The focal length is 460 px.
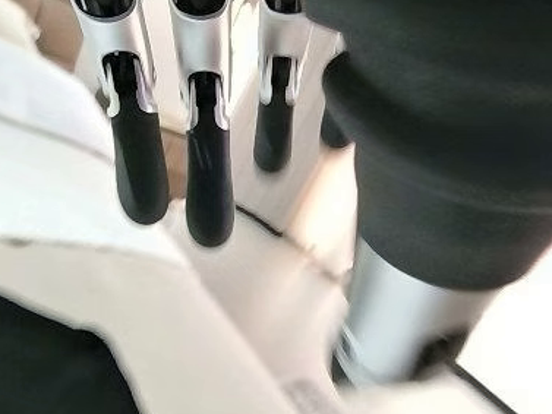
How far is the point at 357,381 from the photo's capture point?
10.6 cm

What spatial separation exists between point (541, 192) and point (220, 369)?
1.343 feet

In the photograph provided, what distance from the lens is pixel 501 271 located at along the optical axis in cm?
7.6

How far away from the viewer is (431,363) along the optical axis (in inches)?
3.80

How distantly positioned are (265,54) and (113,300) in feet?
1.179

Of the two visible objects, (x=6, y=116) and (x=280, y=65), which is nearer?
(x=280, y=65)

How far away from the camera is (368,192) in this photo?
0.079 meters

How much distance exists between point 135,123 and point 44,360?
0.247 meters

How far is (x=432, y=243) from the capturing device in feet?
0.245

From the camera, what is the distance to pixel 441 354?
96 millimetres

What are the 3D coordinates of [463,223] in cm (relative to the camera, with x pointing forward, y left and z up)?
(7.0, -2.8, -0.2)

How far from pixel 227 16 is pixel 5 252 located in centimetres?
38.0

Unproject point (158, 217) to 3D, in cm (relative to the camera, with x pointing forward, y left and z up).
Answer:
(14.2, 3.7, -0.3)

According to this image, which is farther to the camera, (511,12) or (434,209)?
(434,209)

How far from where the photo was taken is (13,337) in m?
0.307

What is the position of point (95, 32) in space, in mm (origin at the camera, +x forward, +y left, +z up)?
(114, 46, 45)

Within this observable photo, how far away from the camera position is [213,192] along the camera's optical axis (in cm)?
14.0

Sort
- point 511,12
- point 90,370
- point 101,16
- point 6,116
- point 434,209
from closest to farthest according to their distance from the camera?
1. point 511,12
2. point 434,209
3. point 101,16
4. point 90,370
5. point 6,116

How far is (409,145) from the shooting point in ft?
0.207

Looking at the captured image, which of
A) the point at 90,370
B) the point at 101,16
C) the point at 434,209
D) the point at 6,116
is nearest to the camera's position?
the point at 434,209

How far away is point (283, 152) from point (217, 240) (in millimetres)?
39

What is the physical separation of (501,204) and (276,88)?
9.4 centimetres
